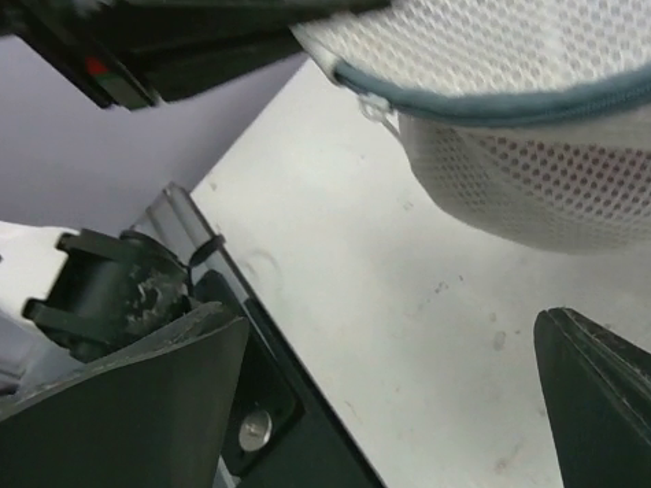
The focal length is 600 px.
Q: From where this photo was taken, how far away is the spot at (x=248, y=317)?
A: Approximately 0.506 m.
Q: How far is the spot at (x=217, y=167) from where the picture was taken?
A: Approximately 0.681 m.
Q: Using depth, how far is the spot at (x=359, y=307) from the spot at (x=269, y=405)?
A: Approximately 0.095 m.
Q: How much is the distance from the spot at (x=248, y=317) to the spot at (x=455, y=10)?
A: Approximately 0.381 m.
Q: Which is the more faraway one, the spot at (x=359, y=307) or the spot at (x=455, y=10)?
A: The spot at (x=359, y=307).
Q: From this vantage point, how far off is the spot at (x=269, y=405)?
A: Approximately 0.435 m.
Q: Say how far the spot at (x=217, y=167) is from the spot at (x=648, y=54).
A: Approximately 0.584 m.
